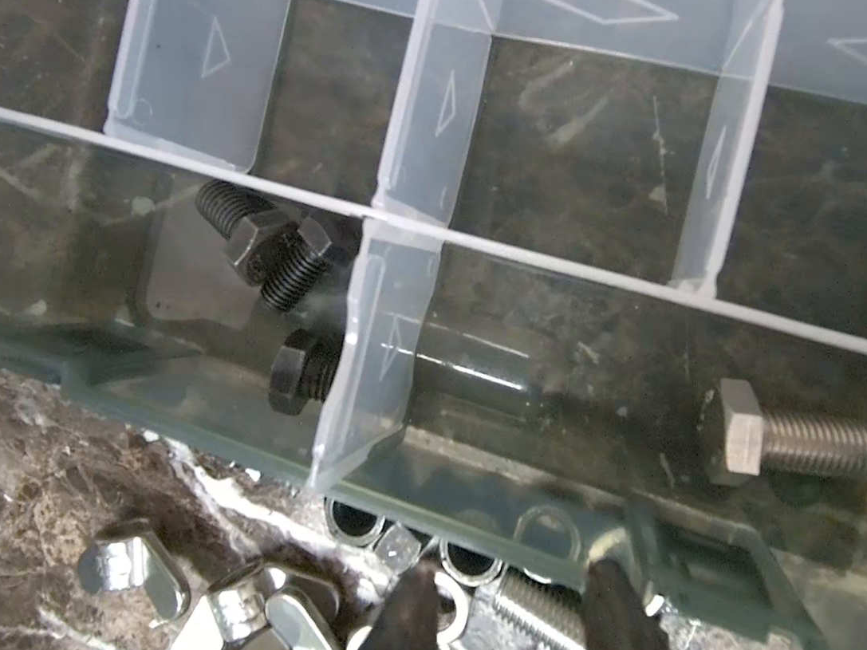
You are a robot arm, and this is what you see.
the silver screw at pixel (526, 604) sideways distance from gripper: right by 0.5 centimetres
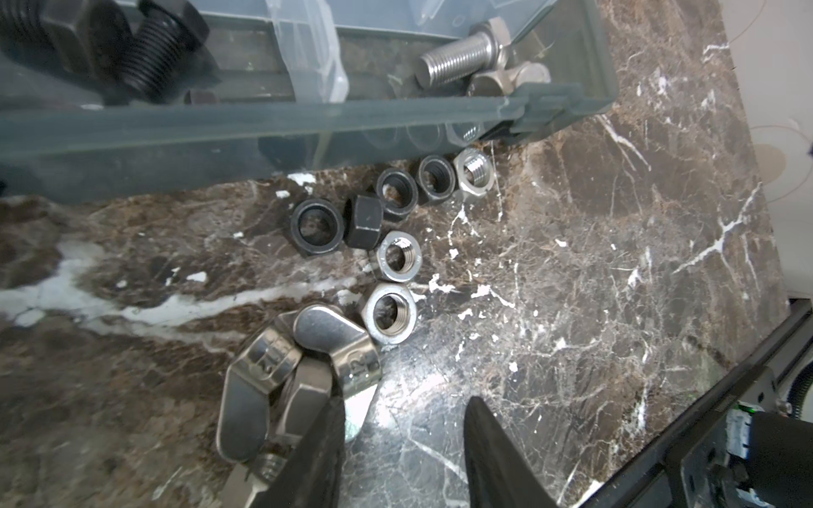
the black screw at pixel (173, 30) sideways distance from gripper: left by 7.5 centimetres
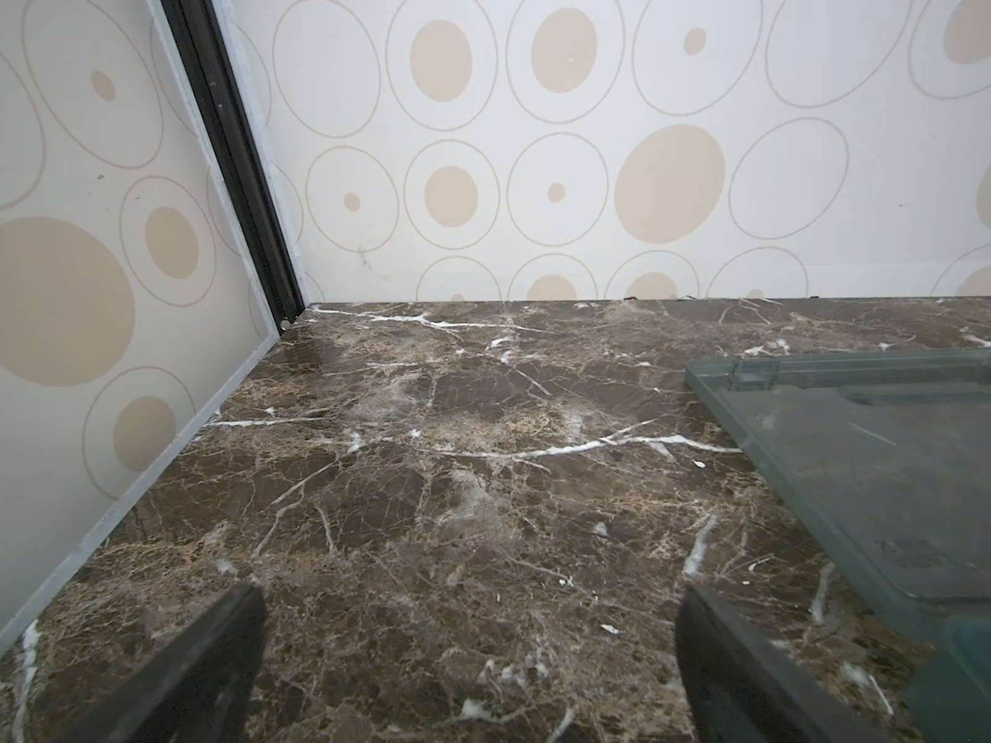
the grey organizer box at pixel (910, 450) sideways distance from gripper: right by 27.7 centimetres
